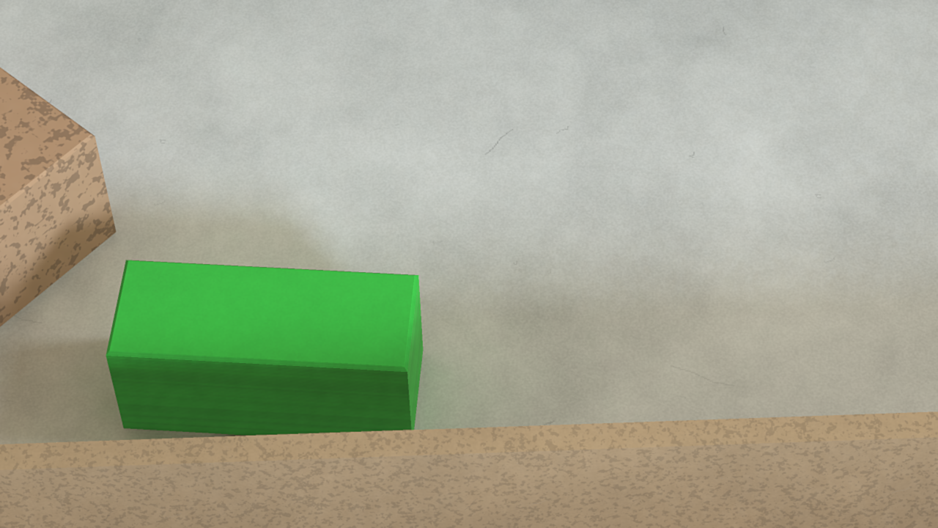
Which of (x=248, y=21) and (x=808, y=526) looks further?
(x=248, y=21)

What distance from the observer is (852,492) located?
0.609 meters

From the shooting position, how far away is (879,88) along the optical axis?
759mm

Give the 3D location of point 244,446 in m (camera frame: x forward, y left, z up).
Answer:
(0.592, 0.056, -0.046)

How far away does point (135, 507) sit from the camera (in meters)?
0.605

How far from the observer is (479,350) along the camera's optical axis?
700mm

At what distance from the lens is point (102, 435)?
2.246 ft

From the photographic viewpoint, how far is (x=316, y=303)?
2.179 feet

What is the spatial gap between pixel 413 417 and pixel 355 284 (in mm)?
43

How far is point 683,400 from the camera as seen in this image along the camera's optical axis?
688 mm

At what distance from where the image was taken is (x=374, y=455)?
1.934ft

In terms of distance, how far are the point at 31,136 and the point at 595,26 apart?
19.4cm

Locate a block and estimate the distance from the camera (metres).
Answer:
[264, 349], 0.655 metres

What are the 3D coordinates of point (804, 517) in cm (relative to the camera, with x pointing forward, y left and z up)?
(61.8, -8.7, -6.6)

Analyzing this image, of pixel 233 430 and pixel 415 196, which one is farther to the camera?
pixel 415 196

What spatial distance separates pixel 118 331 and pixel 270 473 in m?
0.088

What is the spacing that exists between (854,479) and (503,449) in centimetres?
9.1
